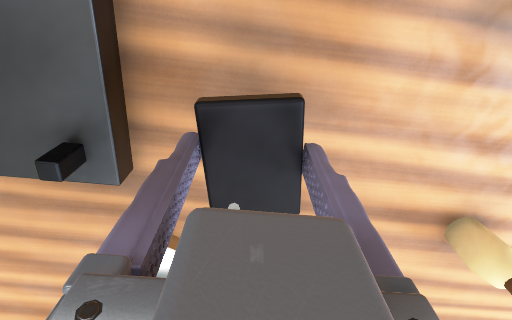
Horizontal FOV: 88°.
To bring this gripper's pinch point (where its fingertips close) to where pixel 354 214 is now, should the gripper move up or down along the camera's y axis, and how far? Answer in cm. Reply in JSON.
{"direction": "down", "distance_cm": 2.8}

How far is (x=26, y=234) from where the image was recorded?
28.2cm

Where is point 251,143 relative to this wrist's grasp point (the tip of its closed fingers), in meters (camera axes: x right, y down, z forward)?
(0.000, -0.003, -0.017)

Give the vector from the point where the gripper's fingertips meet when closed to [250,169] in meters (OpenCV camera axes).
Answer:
(-0.001, 0.012, -0.009)

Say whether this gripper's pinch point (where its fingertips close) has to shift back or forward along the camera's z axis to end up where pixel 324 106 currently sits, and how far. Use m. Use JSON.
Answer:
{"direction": "forward", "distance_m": 0.052}

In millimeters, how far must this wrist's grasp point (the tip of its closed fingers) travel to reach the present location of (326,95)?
89

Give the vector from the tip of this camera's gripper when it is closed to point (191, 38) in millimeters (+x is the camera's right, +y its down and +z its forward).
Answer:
(-45, -83, 27)

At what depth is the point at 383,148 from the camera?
23.9 cm

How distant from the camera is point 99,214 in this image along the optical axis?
270 mm

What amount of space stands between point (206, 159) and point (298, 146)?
0.05m

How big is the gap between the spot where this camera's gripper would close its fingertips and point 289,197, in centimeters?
3.8

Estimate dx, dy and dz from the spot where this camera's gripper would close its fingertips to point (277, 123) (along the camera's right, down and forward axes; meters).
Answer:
(0.014, -0.014, -0.023)

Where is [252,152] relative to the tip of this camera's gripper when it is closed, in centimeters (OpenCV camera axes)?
(0.0, 0.2, -1.5)

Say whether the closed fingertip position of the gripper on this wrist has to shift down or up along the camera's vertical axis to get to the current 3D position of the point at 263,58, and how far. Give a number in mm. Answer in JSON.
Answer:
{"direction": "up", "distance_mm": 71}

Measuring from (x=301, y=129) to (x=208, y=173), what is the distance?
6.1 centimetres

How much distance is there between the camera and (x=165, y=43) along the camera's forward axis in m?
0.20

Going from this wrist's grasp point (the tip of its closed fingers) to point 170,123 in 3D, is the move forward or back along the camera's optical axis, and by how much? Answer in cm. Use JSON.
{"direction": "forward", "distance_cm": 5.7}

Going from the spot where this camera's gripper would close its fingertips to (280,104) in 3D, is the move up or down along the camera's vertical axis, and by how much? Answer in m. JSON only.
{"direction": "up", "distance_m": 0.023}

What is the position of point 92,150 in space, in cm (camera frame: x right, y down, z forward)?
(-12.7, -0.7, 20.6)

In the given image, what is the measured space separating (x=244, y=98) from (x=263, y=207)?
0.07 metres
